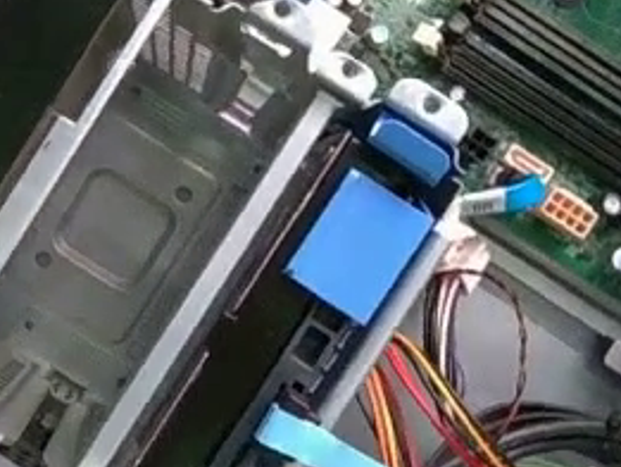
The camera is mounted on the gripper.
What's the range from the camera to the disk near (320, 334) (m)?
about 0.20 m
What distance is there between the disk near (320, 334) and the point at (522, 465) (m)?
about 0.17 m
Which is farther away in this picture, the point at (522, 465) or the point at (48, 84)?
the point at (522, 465)
